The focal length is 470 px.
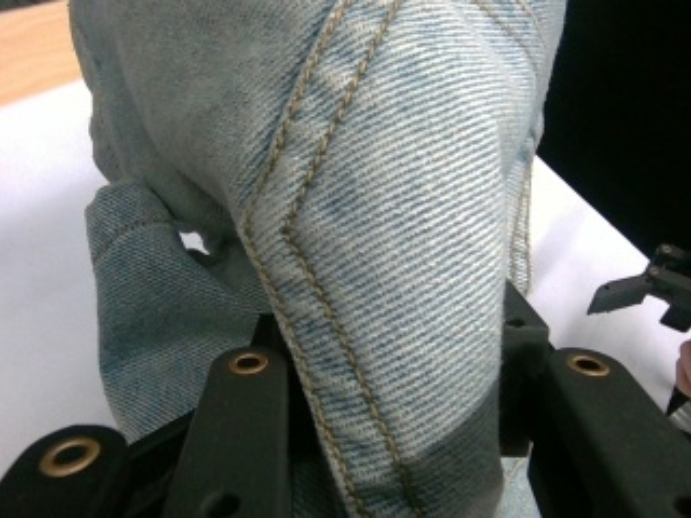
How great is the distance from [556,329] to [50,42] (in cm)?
46.6

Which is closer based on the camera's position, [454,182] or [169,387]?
[454,182]

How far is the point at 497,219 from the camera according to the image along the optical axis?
0.066m

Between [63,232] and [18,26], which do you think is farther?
[18,26]

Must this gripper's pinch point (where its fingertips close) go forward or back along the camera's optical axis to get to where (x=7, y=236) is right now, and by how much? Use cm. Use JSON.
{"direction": "forward", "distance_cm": 15.3}

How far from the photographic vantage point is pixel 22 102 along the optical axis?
30.8cm

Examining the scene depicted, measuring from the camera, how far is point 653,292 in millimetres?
307

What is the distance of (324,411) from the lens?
6.7cm

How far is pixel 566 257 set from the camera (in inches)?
17.15

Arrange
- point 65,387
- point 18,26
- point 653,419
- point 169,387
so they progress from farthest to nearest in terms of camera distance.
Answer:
point 18,26 → point 65,387 → point 169,387 → point 653,419

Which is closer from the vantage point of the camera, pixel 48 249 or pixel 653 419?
pixel 653 419

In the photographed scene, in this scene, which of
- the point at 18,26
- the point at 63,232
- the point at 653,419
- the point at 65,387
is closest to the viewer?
the point at 653,419

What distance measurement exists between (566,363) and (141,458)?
65 millimetres

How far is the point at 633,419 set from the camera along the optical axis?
0.061 m

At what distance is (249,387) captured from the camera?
0.068 metres

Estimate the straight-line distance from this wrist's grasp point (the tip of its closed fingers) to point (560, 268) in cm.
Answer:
36.4

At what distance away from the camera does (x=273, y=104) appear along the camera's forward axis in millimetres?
65

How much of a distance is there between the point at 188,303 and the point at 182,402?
20mm

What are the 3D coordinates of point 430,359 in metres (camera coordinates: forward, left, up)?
(0.065, -0.012, -0.014)

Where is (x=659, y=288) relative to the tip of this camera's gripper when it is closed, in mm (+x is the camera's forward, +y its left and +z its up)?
(191, -196, -12)

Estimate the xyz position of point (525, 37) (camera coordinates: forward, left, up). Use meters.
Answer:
(0.070, -0.027, 0.033)

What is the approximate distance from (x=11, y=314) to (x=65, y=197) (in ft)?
0.259

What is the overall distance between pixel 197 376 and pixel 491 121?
0.074 metres

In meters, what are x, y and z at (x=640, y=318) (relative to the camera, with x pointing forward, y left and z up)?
(0.436, -0.277, -0.056)

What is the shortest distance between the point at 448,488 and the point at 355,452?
0.60 inches

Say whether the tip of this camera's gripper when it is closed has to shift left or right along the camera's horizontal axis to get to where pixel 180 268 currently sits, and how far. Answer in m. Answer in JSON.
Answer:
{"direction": "left", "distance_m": 0.045}

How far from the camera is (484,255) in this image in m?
0.065
